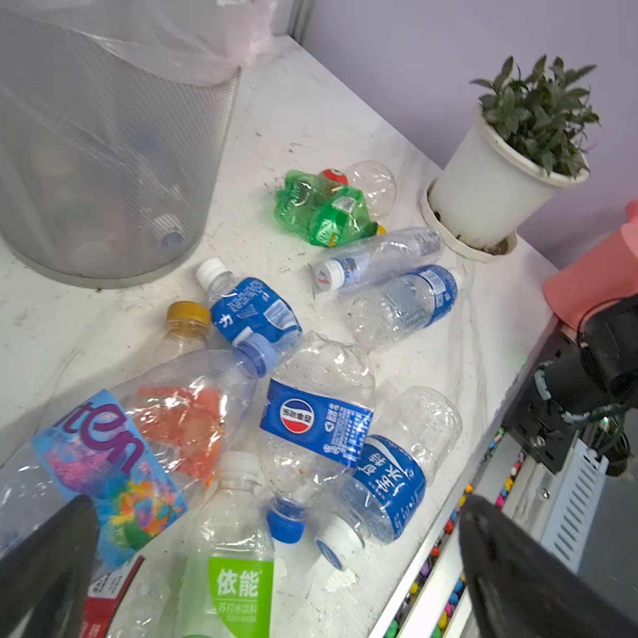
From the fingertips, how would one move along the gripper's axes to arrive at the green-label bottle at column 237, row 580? left: 2.6 cm; down: 15.3 cm; forward: 7.0 cm
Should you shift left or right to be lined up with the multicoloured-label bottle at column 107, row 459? left
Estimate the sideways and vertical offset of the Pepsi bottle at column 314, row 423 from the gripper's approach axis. right: 2.8 cm; down: 11.3 cm
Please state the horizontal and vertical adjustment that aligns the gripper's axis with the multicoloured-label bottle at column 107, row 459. left: 9.9 cm; down: 7.6 cm
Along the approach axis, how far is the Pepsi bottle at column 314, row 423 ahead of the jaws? 15.7 cm
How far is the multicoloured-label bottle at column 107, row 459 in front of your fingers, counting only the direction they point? 9.0 cm
